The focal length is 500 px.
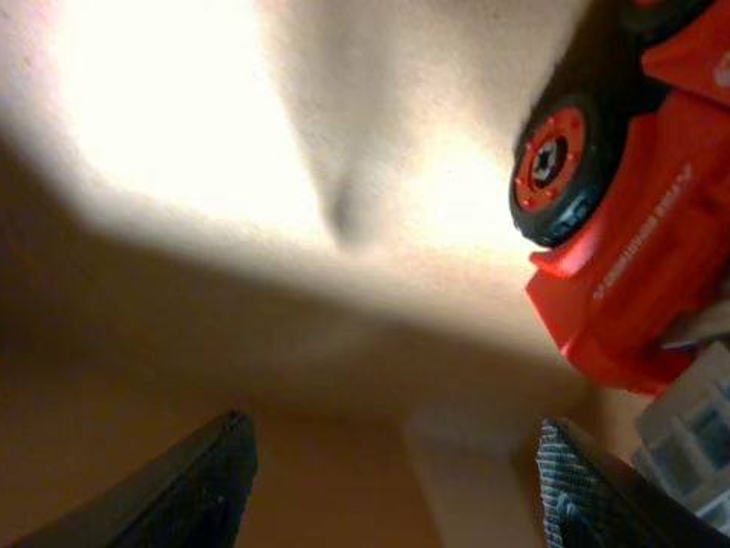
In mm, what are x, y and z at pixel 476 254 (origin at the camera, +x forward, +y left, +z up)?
(135, -31, 5)

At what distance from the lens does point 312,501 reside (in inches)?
5.91

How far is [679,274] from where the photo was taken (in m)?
0.078

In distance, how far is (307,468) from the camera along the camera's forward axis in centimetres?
15.7

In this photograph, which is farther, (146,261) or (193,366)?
(193,366)

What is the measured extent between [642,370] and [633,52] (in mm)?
70

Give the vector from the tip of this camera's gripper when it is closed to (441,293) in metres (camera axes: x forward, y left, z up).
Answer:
(0.047, -0.017, 0.029)

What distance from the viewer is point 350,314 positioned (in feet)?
0.480

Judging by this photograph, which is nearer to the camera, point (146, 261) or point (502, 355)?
point (146, 261)

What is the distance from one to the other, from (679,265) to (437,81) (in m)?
0.063

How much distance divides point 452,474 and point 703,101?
0.140m

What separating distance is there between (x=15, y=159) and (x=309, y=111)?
0.070 metres

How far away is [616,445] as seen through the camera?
0.153m

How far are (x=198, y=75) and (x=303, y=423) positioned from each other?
0.111m

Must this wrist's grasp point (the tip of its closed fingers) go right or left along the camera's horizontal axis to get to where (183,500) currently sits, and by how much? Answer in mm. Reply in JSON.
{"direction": "left", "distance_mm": 31}

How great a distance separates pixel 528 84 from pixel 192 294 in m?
0.104

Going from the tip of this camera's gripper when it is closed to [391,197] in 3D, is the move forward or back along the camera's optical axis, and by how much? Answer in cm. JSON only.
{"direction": "forward", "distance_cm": 3.0}

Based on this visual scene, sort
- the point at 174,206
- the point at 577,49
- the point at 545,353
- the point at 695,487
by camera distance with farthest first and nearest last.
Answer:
the point at 545,353
the point at 174,206
the point at 577,49
the point at 695,487

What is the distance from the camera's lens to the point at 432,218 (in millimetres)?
129

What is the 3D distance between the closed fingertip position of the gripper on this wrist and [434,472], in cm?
8.5

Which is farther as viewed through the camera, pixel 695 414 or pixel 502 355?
pixel 502 355

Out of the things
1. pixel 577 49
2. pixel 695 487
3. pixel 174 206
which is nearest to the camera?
pixel 695 487

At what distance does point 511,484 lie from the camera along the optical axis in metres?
0.178

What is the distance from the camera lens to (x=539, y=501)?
0.579 ft

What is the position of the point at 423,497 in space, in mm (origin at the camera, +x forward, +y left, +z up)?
(163, -20, -74)

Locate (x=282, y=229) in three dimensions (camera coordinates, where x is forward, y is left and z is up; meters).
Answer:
(0.130, 0.021, 0.012)

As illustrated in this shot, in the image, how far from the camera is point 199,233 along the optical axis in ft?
0.429
